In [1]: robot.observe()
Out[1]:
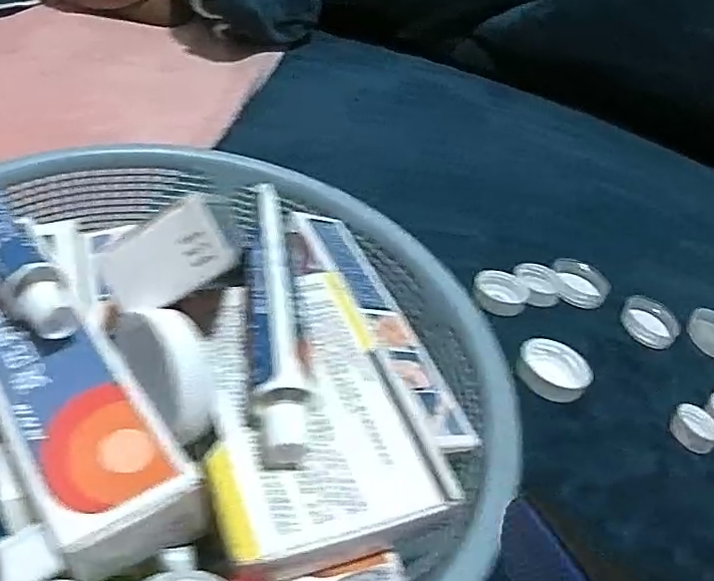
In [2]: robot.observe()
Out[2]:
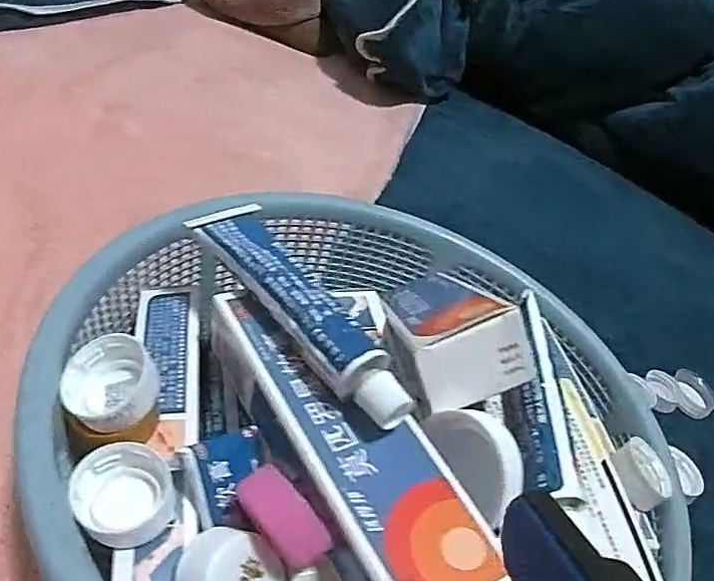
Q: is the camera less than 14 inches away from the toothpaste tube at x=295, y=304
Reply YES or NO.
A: YES
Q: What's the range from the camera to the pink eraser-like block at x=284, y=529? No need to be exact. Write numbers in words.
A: Six inches
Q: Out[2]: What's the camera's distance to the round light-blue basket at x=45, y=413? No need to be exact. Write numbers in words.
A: Six inches
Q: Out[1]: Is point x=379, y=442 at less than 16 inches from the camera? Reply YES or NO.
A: YES
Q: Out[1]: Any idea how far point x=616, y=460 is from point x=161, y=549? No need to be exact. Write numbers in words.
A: Nine inches
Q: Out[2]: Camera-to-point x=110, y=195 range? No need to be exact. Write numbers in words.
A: Fifteen inches
